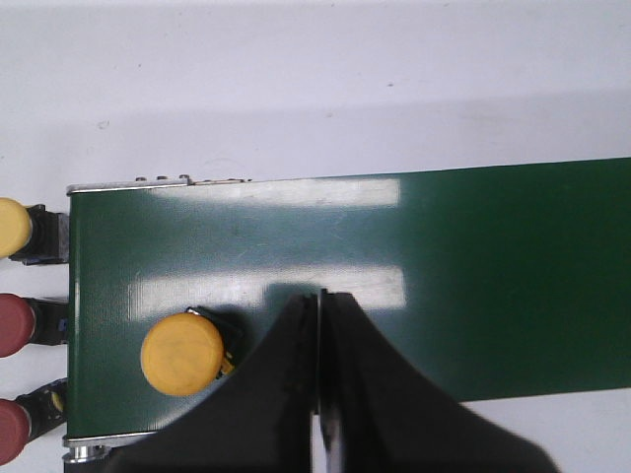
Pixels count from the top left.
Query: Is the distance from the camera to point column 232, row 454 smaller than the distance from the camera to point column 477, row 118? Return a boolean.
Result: true
